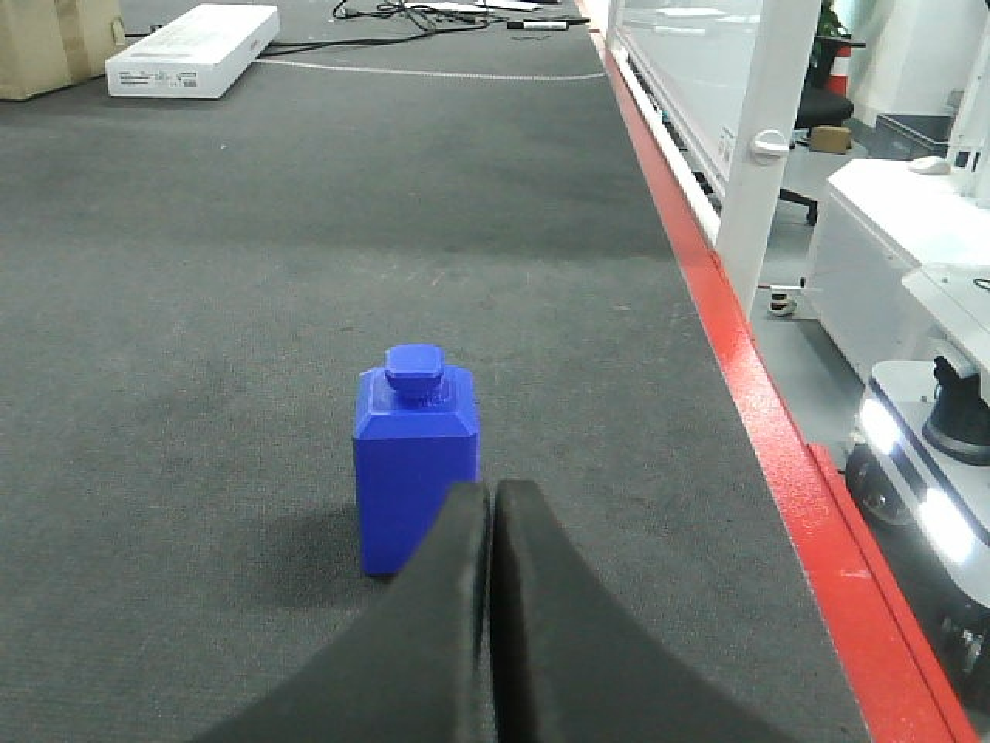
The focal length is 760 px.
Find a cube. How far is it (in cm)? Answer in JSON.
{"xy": [415, 466], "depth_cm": 28.1}
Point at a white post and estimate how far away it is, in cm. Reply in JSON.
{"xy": [766, 147], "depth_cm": 56.3}
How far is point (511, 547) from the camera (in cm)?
9.9
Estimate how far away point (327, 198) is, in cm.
70.3
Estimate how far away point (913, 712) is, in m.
0.263
